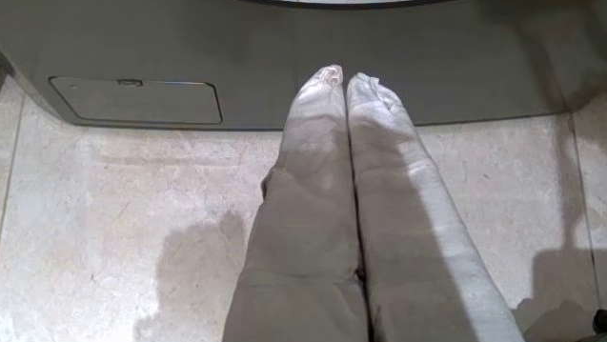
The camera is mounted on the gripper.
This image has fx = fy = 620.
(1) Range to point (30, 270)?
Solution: approximately 679 mm
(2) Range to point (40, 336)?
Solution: approximately 659 mm
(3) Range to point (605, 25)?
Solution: approximately 551 mm
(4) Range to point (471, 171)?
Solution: approximately 745 mm
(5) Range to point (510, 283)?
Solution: approximately 708 mm
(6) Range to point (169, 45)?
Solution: approximately 538 mm
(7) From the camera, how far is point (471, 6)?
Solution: approximately 498 mm
